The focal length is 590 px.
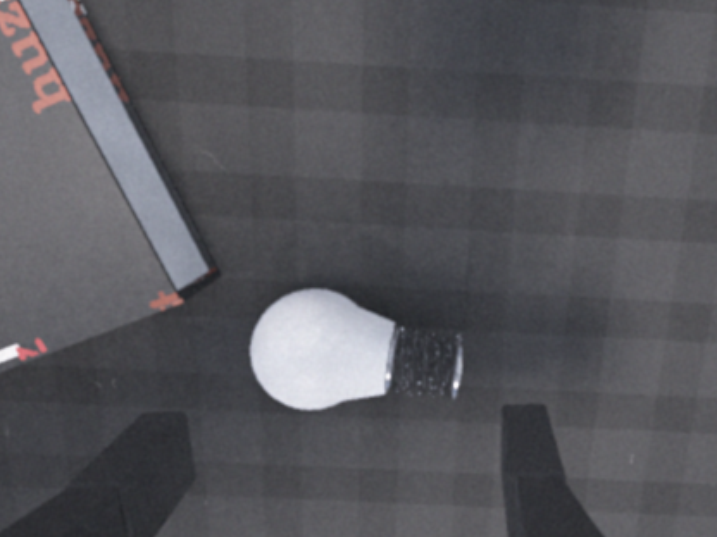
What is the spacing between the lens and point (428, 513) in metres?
0.170

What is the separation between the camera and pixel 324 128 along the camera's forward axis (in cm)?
14.6

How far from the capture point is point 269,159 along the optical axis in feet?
0.494

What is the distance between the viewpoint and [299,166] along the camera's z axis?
0.150m

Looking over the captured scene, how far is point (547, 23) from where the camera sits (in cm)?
13.0

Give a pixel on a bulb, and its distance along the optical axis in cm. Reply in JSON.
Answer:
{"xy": [345, 353], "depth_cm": 13.4}
